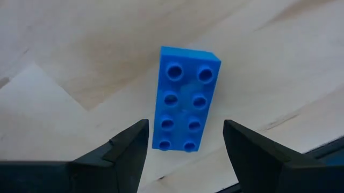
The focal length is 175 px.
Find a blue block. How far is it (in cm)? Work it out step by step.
Pixel: (185, 99)
Edges: (156, 97), (211, 103)
Span in the image = sqrt((211 - 156)^2 + (103 - 97)^2) = 55 px
True span ≈ 3.1 cm
Distance from the camera = focal length * true span / span in the image = 175 * 3.1 / 55 = 9.9 cm
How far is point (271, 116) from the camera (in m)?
0.136
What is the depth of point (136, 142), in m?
0.079
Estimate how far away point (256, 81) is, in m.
0.120
